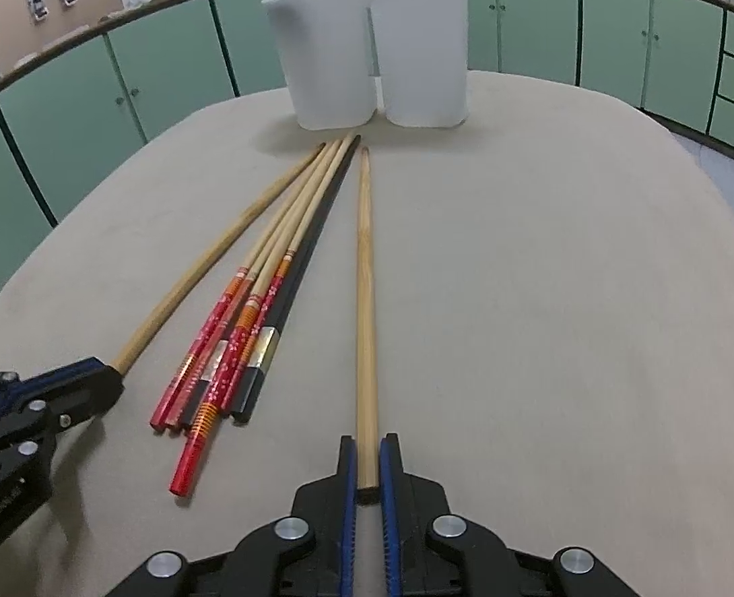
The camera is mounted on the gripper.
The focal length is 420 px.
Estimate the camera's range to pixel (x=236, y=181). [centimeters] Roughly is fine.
28 centimeters
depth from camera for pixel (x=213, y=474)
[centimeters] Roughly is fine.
12 centimeters
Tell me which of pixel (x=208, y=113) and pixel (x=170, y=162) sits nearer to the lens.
pixel (x=170, y=162)
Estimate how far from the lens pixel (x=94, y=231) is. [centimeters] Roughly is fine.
27 centimeters
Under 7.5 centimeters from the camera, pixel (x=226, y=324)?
no
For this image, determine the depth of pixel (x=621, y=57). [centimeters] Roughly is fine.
150 centimeters
